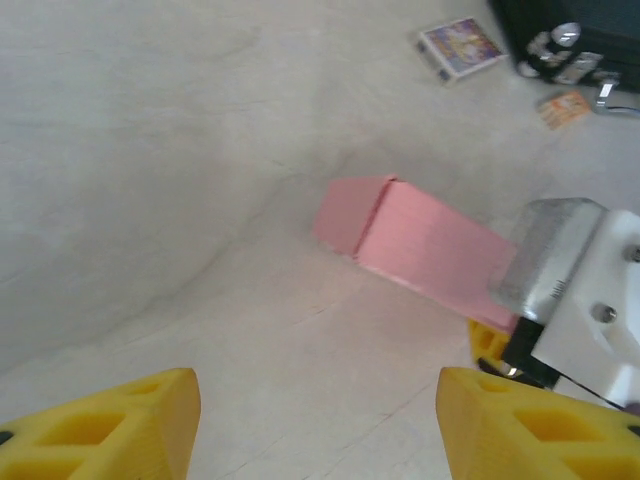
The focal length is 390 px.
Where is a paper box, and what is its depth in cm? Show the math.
Position in the image: (400, 241)
Endpoints: (407, 287), (446, 205)
Apparent size = sqrt((446 - 407)**2 + (287 - 205)**2) = 91 px
Actual size ~ 4.3 cm
Distance from the camera = focal length * actual size / apparent size = 390 * 4.3 / 91 = 18.4 cm
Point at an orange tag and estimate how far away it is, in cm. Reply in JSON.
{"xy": [565, 109], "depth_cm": 41.8}
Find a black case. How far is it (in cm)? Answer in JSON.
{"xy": [590, 24], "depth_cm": 39.0}
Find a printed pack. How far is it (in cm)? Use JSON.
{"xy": [460, 47], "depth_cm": 39.4}
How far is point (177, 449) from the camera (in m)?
0.080
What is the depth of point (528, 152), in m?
0.395
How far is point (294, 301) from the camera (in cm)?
26.2
